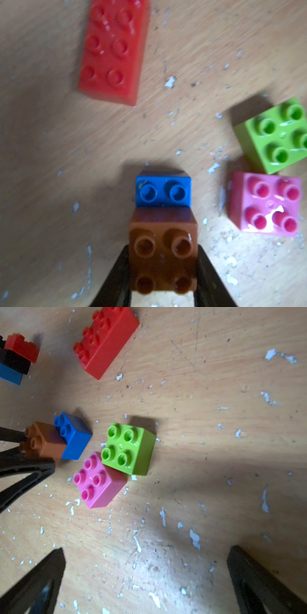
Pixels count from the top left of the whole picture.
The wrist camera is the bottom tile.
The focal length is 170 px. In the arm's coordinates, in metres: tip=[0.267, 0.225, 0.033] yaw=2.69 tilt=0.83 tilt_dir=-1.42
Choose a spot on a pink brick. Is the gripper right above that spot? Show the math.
Pink brick: at (98, 480)
Where the gripper would land: (163, 545)
Error right in the picture ≈ -0.043 m
Error up in the picture ≈ 0.041 m
Picture right, in the arm's axes = (cos(yaw), sin(yaw)) = (cos(2.69), sin(2.69)) = (-0.900, 0.436)
Picture up, in the arm's axes = (-sin(yaw), cos(yaw)) = (-0.436, -0.900)
Move = error right × picture right + error up × picture up = -0.043 × (-0.900, 0.436) + 0.041 × (-0.436, -0.900) = (0.021, -0.056) m
New position = tip + move = (0.267, 0.225) + (0.021, -0.056) = (0.288, 0.169) m
Distance to move = √(0.021² + (-0.056)²) = 0.060 m
Lined up (within 0.02 m)? 0.060 ≥ 0.02, so no
